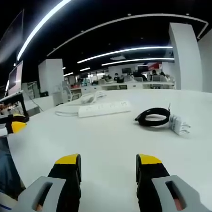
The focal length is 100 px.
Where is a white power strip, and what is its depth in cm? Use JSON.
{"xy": [104, 108], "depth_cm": 37.9}
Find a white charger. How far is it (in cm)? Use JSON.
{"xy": [178, 124], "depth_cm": 17.7}
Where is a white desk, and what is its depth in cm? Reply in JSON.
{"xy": [114, 141], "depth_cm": 21.0}
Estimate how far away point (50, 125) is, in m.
0.336
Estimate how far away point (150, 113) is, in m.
0.292
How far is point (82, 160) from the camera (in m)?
0.163
